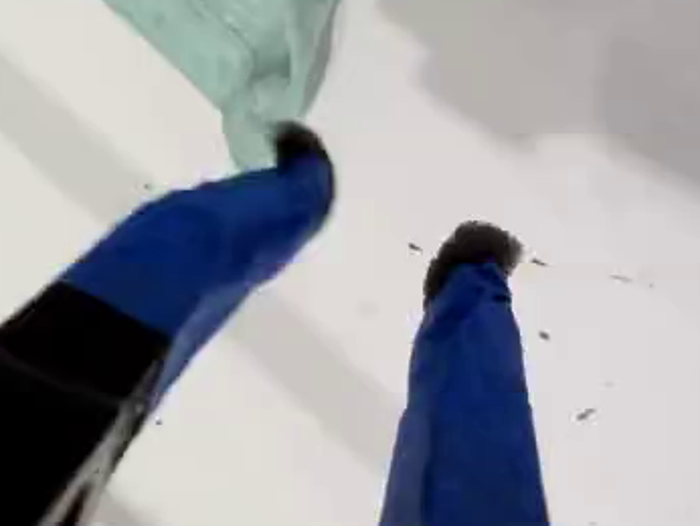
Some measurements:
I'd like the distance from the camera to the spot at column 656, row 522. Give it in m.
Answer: approx. 0.230 m
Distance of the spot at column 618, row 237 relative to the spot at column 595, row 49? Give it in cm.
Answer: approx. 3.9 cm
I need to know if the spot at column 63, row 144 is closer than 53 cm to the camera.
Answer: yes
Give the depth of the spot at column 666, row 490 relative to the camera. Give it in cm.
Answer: approx. 22.4 cm
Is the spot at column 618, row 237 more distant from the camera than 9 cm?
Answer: yes
